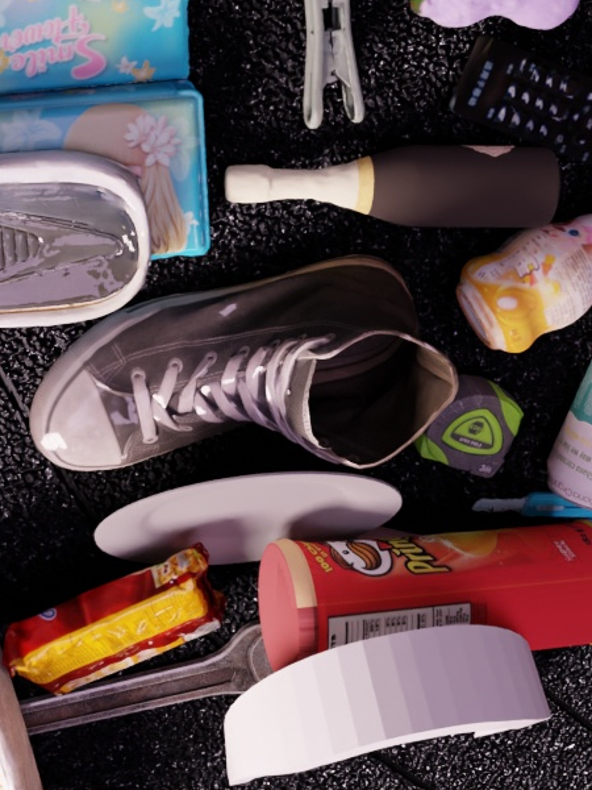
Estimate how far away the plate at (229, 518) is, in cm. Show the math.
Edges: (94, 541), (400, 497)
Real span across the line of sight ~ 18.0 cm
Apparent span = sqrt((400 - 94)**2 + (541 - 497)**2) = 309 px
Focal length ~ 1210 px
Depth = focal length * real span / apparent span = 1210 * 18.0 / 309 = 70.5 cm
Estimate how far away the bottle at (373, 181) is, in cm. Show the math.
Edges: (225, 181), (560, 188)
Real span across the line of sight ~ 18.8 cm
Apparent span = sqrt((560 - 225)**2 + (188 - 181)**2) = 335 px
Depth = focal length * real span / apparent span = 1210 * 18.8 / 335 = 67.9 cm
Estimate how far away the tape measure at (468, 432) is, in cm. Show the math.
Edges: (491, 381), (450, 467)
Real span across the line of sight ~ 6.0 cm
Apparent span = sqrt((491 - 450)**2 + (467 - 381)**2) = 95 px
Depth = focal length * real span / apparent span = 1210 * 6.0 / 95 = 76.4 cm
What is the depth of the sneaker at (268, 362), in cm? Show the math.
Edges: (44, 375), (457, 373)
Real span across the line of sight ~ 22.9 cm
Apparent span = sqrt((457 - 44)**2 + (375 - 373)**2) = 413 px
Depth = focal length * real span / apparent span = 1210 * 22.9 / 413 = 67.1 cm
